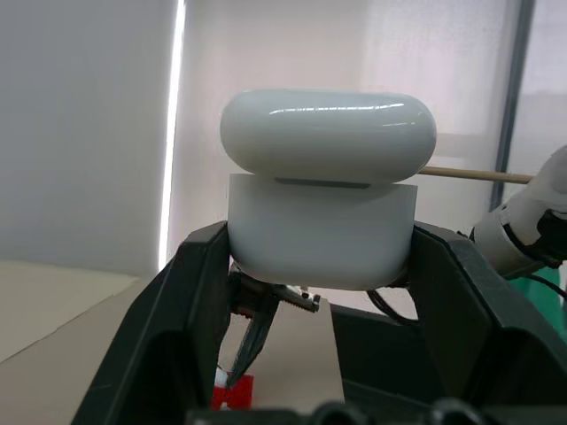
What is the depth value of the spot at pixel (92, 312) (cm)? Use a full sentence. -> The distance between the lens and the spot at pixel (92, 312) is 54.0cm.
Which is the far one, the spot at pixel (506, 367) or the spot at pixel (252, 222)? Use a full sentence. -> Of the two, the spot at pixel (506, 367) and the spot at pixel (252, 222), the farther is the spot at pixel (252, 222).
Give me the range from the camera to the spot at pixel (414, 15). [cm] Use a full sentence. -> Relative to the camera, the spot at pixel (414, 15) sits at a depth of 100.2cm.
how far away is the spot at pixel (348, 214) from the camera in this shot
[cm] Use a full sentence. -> The spot at pixel (348, 214) has a depth from the camera of 8.8cm.
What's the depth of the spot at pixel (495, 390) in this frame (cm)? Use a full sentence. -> The picture puts the spot at pixel (495, 390) at a depth of 6.8cm.
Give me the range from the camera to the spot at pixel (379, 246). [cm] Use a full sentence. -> The distance between the lens and the spot at pixel (379, 246) is 8.9cm.
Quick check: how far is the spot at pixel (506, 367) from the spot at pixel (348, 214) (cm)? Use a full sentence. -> The Euclidean distance from the spot at pixel (506, 367) to the spot at pixel (348, 214) measures 4.5cm.
